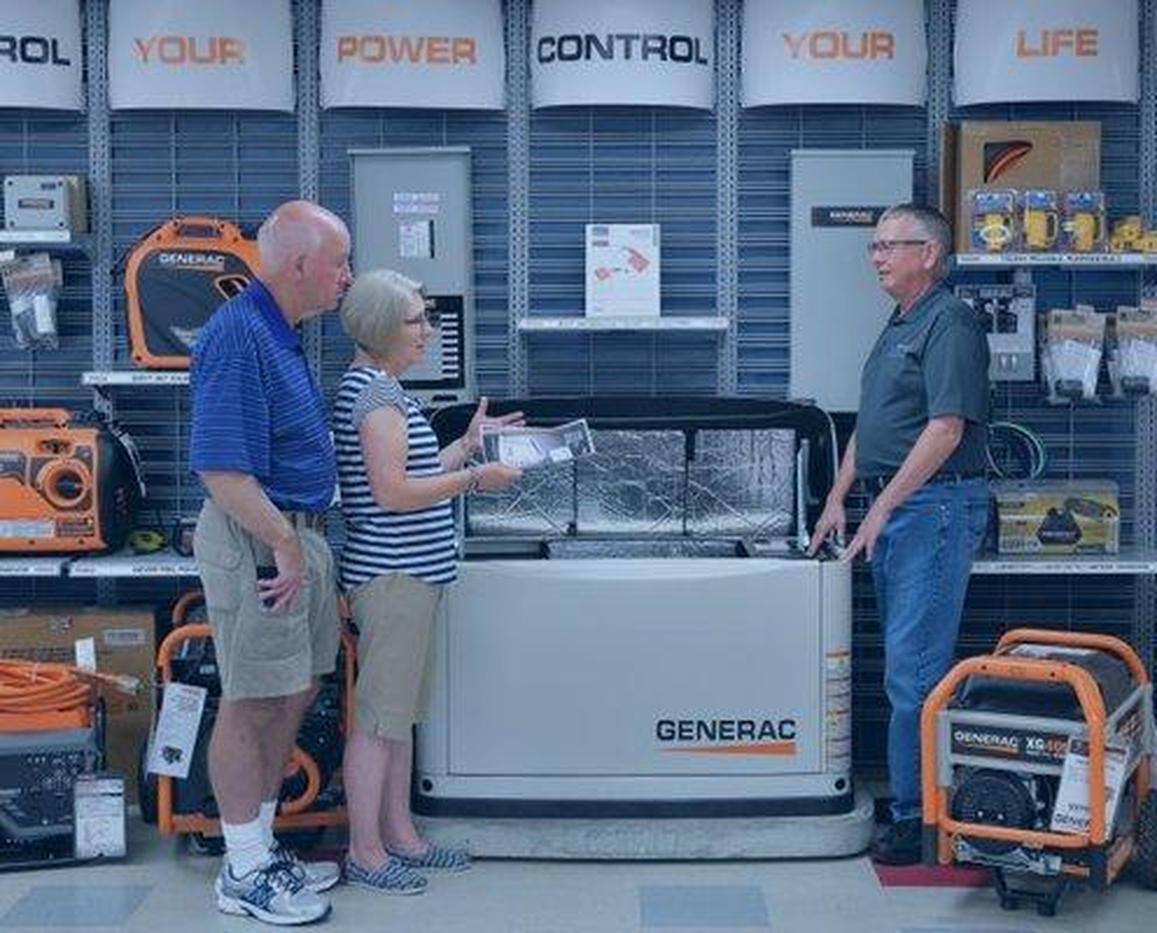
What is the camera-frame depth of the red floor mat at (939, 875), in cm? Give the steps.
Opposite edges: (876, 876), (990, 876)
Actual span parallel to the image plane ≈ 29.0 cm
Apparent span = 990 − 876 = 114 px
Focal length ≈ 1670 px
Depth = focal length × actual span / apparent span = 1670 × 29.0 / 114 = 424.8 cm
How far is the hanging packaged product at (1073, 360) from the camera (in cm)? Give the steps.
Opposite edges: (1077, 306), (1071, 402)
Actual span parallel to the image plane ≈ 27.8 cm
Apparent span = √((1077 − 1071)² + (402 − 306)²) = 96 px
Depth = focal length × actual span / apparent span = 1670 × 27.8 / 96 = 483.6 cm
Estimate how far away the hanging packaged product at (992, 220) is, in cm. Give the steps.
Opposite edges: (992, 189), (992, 253)
Actual span parallel to the image plane ≈ 18.2 cm
Apparent span = 253 − 189 = 64 px
Depth = focal length × actual span / apparent span = 1670 × 18.2 / 64 = 474.9 cm
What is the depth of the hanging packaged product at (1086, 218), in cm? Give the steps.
Opposite edges: (1083, 190), (1083, 253)
Actual span parallel to the image plane ≈ 17.7 cm
Apparent span = 253 − 190 = 63 px
Depth = focal length × actual span / apparent span = 1670 × 17.7 / 63 = 469.2 cm
